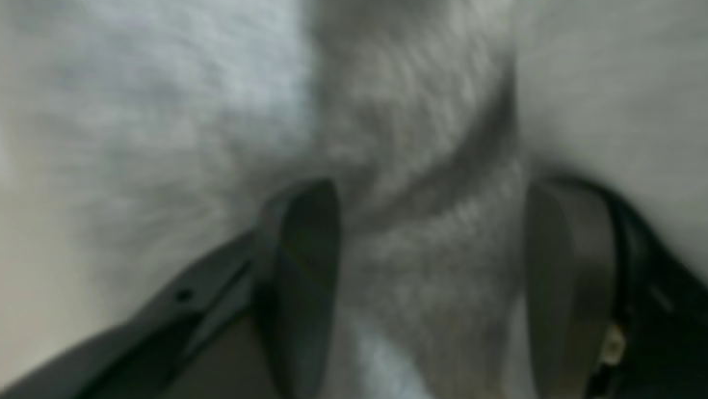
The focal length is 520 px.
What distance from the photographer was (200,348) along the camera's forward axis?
3.05 inches

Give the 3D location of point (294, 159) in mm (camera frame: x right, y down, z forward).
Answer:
(-11, -8, 109)

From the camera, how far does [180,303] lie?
0.082 metres

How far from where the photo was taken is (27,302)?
10.7 centimetres

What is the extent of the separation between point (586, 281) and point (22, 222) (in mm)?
98

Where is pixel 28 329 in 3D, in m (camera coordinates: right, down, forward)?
(-0.060, 0.025, 0.107)

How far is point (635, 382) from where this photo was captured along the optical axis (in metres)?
0.077

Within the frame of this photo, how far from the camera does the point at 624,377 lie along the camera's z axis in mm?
80

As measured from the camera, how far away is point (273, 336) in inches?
3.56

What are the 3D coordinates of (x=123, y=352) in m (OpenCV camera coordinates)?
(-0.028, 0.019, 0.069)

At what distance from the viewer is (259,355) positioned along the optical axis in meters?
0.091

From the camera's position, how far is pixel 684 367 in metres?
0.066

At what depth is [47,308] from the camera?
4.17 inches
